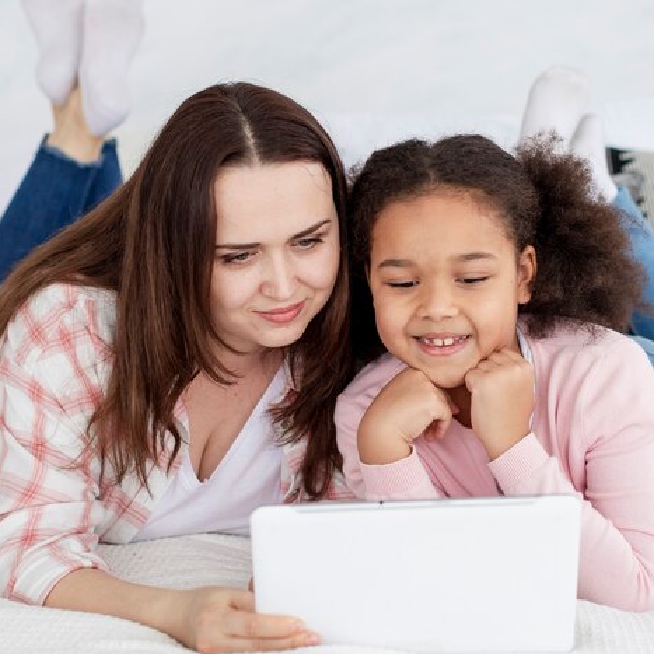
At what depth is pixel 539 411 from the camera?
163cm

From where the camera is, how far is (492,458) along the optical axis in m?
1.51

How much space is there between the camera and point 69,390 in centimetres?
165

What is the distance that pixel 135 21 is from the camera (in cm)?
247

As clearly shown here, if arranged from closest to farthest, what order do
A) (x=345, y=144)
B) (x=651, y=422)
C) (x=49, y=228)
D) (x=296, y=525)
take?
(x=296, y=525), (x=651, y=422), (x=49, y=228), (x=345, y=144)

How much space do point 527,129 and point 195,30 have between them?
1.23m

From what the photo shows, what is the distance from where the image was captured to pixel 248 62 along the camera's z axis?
129 inches

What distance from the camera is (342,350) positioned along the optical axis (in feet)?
5.81

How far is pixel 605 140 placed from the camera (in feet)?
9.59

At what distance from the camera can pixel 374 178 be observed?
1680mm

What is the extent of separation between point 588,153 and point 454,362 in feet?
2.61

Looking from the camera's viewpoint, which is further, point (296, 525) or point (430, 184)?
point (430, 184)

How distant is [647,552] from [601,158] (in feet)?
3.08

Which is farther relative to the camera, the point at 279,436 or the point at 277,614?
the point at 279,436

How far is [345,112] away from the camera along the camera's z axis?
10.3ft

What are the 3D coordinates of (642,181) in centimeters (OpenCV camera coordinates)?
(63, -29, 267)

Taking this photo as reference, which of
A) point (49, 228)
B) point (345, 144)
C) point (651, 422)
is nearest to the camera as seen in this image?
point (651, 422)

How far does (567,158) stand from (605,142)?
3.87ft

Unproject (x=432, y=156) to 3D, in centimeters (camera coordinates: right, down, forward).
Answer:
(13, -21, 165)

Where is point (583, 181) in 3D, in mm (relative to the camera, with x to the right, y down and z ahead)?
(337, -192, 1765)

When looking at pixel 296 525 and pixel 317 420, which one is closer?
pixel 296 525

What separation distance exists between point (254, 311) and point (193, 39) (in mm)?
1799

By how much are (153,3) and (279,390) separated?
1.72 m
